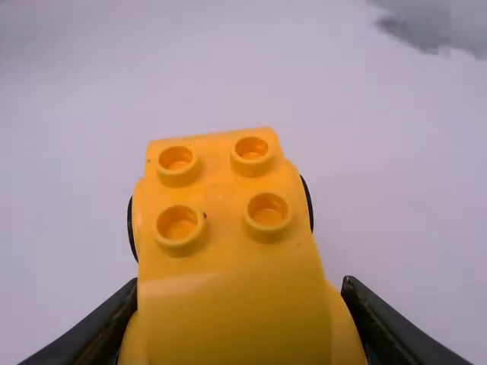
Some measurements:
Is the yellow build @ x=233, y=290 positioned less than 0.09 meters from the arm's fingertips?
Yep.
